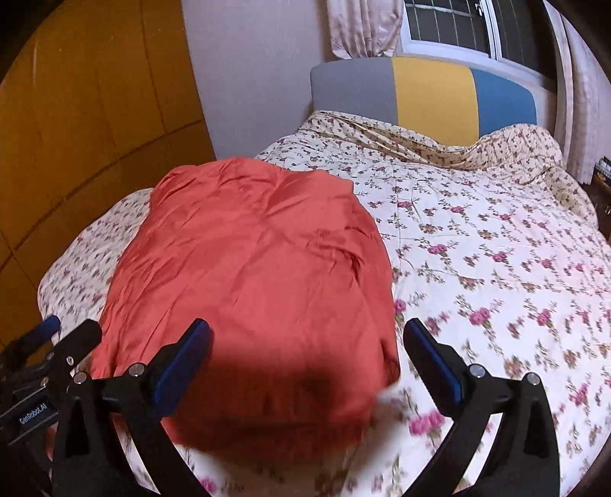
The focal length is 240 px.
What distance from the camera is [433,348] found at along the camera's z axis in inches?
3.10

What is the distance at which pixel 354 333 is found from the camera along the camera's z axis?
0.124 m

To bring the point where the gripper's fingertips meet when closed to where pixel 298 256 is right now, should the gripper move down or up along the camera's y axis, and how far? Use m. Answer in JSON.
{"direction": "up", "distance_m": 0.037}

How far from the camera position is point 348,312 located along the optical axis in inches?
5.15

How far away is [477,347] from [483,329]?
0.076 ft

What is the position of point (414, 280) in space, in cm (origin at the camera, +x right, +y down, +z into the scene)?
(12.4, 2.7, 24.7)

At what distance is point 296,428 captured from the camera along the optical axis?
10.6cm

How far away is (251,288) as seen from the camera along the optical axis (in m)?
0.136

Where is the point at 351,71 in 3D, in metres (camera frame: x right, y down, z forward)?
(0.203, -0.829, 0.798)

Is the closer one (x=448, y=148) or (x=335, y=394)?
(x=335, y=394)

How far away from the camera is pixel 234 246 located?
6.13 inches

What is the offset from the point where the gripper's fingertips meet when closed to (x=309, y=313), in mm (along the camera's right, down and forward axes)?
(1, -4, 2)

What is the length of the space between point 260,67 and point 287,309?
157.8cm

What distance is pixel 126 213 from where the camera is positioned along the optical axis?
584mm

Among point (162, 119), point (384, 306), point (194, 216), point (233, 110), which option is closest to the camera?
point (384, 306)

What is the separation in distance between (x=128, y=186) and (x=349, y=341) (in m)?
1.420

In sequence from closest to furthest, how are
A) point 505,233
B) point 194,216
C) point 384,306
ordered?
point 384,306 → point 194,216 → point 505,233

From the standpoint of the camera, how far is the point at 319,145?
840 mm

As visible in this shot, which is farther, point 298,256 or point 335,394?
point 298,256

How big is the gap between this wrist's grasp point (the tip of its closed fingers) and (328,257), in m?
0.045

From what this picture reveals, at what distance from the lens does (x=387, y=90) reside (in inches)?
30.59

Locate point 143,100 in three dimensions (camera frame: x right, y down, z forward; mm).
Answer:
(-972, -937, 919)

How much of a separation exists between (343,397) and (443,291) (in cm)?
18.0

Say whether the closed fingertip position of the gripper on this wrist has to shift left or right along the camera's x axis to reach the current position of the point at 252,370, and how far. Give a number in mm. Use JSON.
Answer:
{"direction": "left", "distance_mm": 28}

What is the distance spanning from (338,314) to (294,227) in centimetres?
7.2

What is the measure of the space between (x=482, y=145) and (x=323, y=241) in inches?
39.63

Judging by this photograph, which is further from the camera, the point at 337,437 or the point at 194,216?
the point at 194,216
